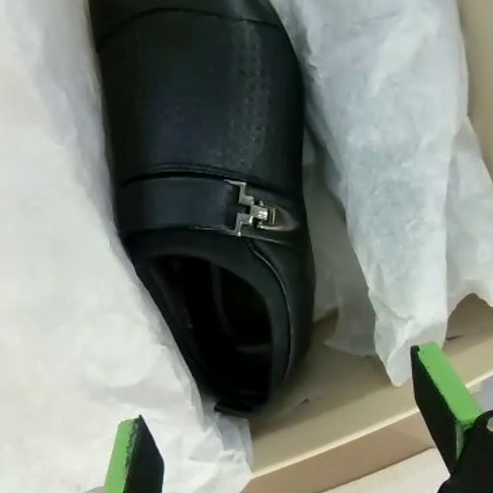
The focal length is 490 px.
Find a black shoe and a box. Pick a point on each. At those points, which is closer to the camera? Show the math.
Black shoe: pixel (201, 84), depth ≈ 20.6 cm
Box: pixel (341, 426), depth ≈ 25.3 cm
Compare the depths: 20.6 < 25.3
Answer: black shoe
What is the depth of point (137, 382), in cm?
22.3
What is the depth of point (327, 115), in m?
0.21
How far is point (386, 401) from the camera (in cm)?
25.7
